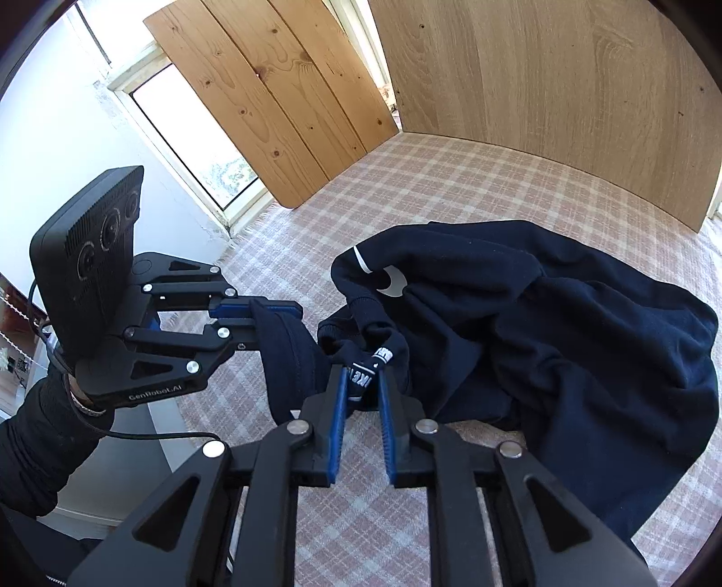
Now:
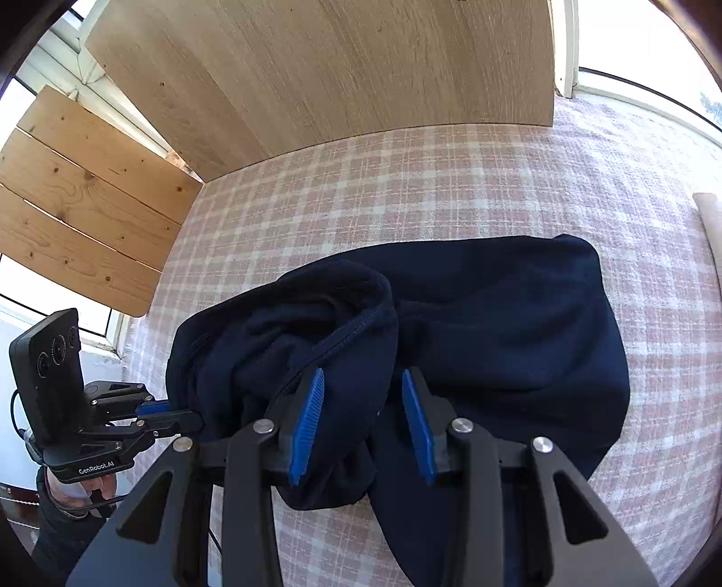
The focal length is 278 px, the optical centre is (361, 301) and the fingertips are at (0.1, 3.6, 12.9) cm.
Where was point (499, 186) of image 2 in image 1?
[664, 256]
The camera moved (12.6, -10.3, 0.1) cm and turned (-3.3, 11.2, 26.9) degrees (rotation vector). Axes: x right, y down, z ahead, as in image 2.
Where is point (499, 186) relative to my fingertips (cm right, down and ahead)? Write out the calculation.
Match in image 1: (664, 256)
Lens distortion: too large to triangulate
Depth ≈ 22.1 cm
Right of the camera ≈ 12.9 cm
Down from the camera ≈ -10.7 cm
Offset = (right, down, depth) - fingertips = (12.9, -10.7, 22.1) - (0.1, 3.6, 12.9) = (12.8, -14.3, 9.2) cm
Would closing now pinch that exact spot? no
